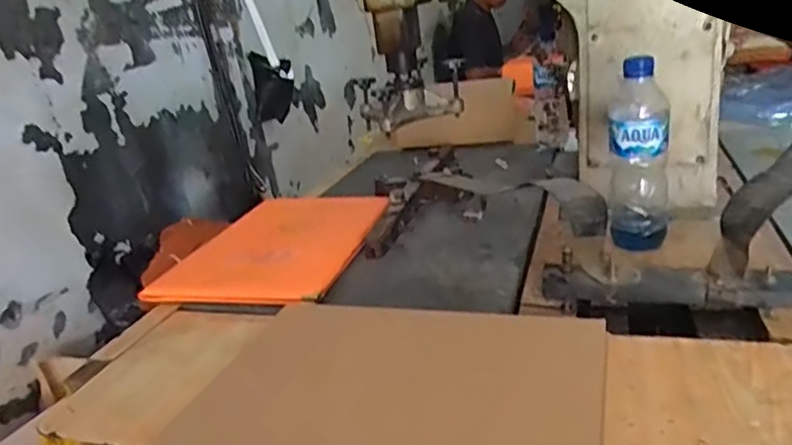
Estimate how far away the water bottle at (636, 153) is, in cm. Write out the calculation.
Endpoints: (638, 55), (638, 251)
Actual size ≈ 22.9 cm
Size in the image = 251 − 55 = 196 px
Focal length ≈ 600 px
Depth = focal length × actual size ÷ size in the image = 600 × 22.9 ÷ 196 = 70.1 cm
